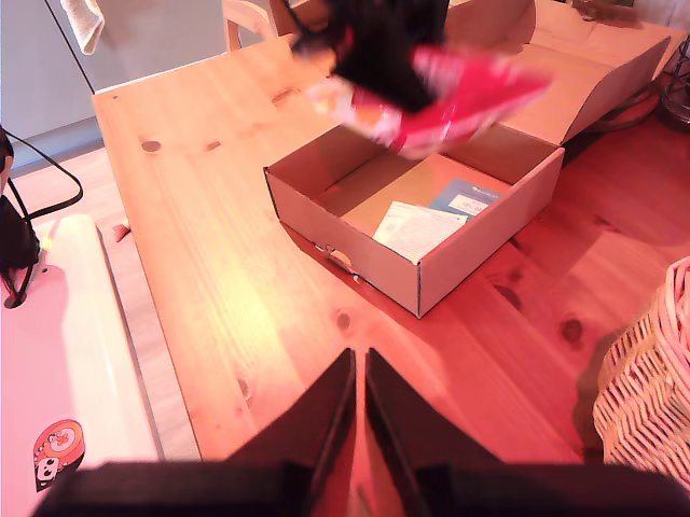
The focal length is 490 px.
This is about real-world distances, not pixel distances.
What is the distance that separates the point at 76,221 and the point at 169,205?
3.82 inches

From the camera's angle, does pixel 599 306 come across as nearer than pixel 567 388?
No

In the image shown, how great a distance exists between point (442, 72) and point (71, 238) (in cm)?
41.2

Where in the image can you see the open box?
(322, 205)

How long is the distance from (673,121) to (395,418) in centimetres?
62.1

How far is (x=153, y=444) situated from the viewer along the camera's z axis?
0.352 m

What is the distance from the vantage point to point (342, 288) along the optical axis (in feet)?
1.456

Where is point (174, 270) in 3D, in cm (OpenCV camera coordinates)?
(-17.5, 0.9, 48.0)

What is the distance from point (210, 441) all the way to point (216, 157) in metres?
0.366

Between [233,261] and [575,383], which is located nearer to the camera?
[575,383]

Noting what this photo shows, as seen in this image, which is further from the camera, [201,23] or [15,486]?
[201,23]

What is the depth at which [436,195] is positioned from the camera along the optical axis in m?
0.515

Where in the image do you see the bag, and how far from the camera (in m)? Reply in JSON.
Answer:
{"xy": [442, 102], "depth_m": 0.315}

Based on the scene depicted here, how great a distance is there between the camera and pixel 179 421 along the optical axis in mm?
375

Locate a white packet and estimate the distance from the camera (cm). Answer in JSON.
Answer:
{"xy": [418, 228], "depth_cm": 48.2}

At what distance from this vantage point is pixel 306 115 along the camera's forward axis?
653 millimetres

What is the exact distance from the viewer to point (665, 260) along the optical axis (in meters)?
0.431

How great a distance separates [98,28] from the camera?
1654 millimetres

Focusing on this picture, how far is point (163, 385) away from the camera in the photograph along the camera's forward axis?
401 millimetres

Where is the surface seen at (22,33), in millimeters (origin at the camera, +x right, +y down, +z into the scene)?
(-1135, -783, 1669)
